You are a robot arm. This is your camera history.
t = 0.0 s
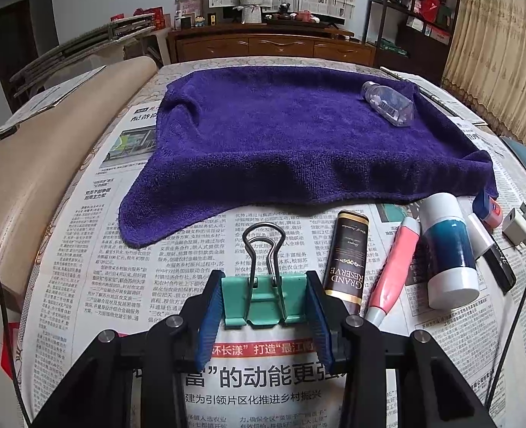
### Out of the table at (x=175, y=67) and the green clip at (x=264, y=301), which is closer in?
green clip

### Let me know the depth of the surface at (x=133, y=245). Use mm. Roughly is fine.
140

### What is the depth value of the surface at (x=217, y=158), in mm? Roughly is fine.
139

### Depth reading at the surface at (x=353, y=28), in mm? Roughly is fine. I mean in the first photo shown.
1732

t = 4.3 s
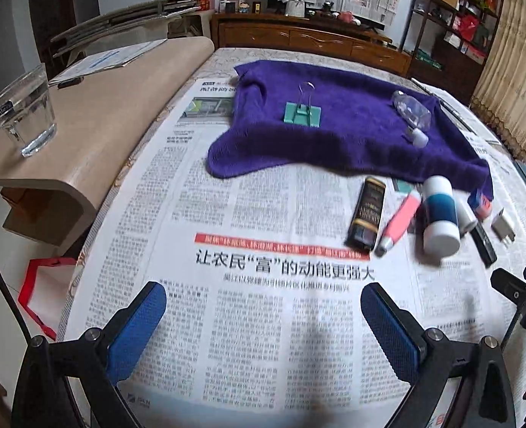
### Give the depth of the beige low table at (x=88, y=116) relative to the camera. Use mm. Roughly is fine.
203

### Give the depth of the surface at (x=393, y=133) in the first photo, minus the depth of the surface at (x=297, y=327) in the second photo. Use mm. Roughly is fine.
97

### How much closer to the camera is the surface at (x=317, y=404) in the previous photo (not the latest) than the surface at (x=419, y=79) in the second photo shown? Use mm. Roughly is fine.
1633

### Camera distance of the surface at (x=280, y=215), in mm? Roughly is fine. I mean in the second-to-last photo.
159

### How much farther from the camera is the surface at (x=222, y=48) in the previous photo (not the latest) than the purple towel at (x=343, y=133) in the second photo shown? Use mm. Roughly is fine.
1399

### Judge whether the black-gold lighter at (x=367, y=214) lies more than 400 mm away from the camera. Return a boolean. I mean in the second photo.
false

